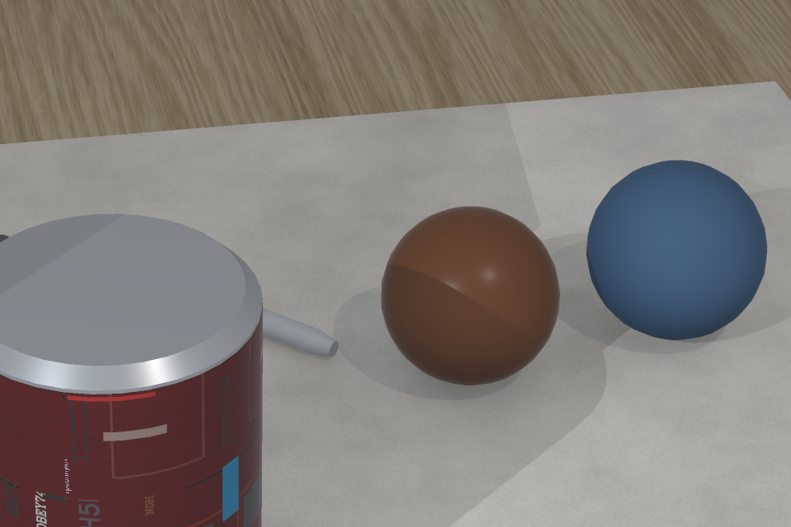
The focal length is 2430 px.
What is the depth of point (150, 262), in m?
0.58
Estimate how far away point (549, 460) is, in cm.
70.6
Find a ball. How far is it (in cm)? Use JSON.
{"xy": [470, 296], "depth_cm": 70.2}
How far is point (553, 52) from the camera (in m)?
2.63
